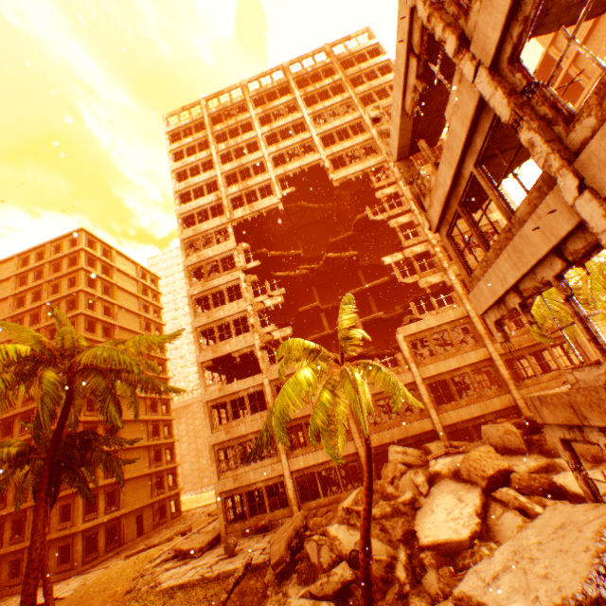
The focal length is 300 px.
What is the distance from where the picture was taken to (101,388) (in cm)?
1073

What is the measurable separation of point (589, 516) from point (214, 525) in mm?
27312

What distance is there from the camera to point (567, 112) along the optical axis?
4293 mm

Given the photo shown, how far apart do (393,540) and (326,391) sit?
24.0 ft

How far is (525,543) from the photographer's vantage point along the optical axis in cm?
585

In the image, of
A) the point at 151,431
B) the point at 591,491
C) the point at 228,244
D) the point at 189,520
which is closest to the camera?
the point at 591,491

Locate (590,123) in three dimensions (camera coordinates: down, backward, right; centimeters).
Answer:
(-235, -397, 376)

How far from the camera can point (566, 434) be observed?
678 cm

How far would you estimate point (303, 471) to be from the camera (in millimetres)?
19609

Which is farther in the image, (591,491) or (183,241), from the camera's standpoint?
(183,241)

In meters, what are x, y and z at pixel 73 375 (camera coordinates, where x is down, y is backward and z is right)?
(2.76, -11.56, -8.76)

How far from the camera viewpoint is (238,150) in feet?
105

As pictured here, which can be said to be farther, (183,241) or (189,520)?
(189,520)

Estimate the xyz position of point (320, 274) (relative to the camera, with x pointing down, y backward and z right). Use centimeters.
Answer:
(-283, -2970, 172)

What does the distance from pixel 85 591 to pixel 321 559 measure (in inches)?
761

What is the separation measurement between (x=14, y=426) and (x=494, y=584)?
43.2 meters

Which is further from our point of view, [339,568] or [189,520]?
[189,520]

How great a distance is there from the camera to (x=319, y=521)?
13703 mm

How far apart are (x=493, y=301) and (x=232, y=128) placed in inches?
1304

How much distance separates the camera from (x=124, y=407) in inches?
1423

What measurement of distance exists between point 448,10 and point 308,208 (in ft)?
79.8

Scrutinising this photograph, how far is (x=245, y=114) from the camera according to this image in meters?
32.5

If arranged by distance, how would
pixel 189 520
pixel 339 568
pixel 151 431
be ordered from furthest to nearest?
pixel 151 431 > pixel 189 520 > pixel 339 568
